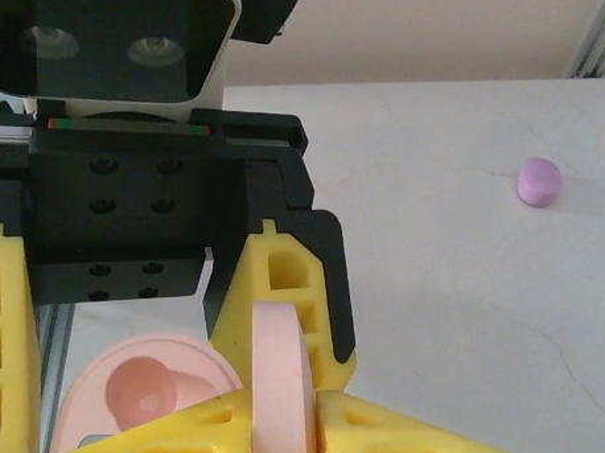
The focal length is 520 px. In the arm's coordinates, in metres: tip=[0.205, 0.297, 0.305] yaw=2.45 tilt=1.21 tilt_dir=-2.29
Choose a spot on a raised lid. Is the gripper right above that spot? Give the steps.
Raised lid: pixel (283, 412)
Going straight down, the gripper lands at: (290, 414)
Gap right in the image ≈ -0.003 m
Gap up in the image ≈ -0.009 m
Image right, in the arm's axes = (cos(yaw), sin(yaw)) = (cos(2.45), sin(2.45)) = (-0.770, 0.638)
Image up, in the arm's axes = (-sin(yaw), cos(yaw)) = (-0.638, -0.770)
Move = gap right · image right + gap up · image up = -0.003 · (-0.770, 0.638) + (-0.009) · (-0.638, -0.770) = (0.008, 0.005) m
New position = tip + move = (0.205, 0.297) + (0.008, 0.005) = (0.213, 0.302) m
Length of the move = √(0.008² + 0.005²) = 0.009 m
Lined up (within 0.02 m)? 0.009 < 0.02, so yes
